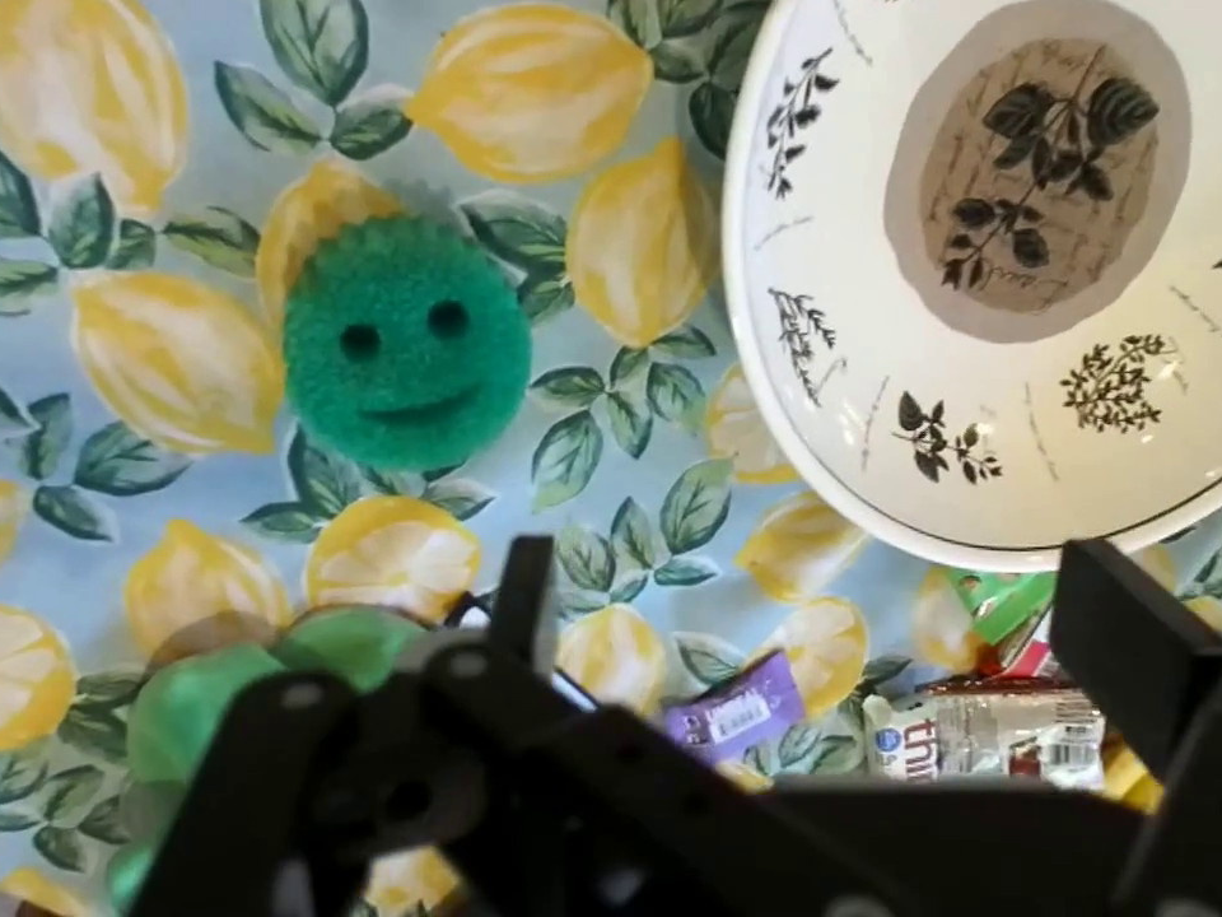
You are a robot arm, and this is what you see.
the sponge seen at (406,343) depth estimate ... 36cm
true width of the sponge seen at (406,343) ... 10cm
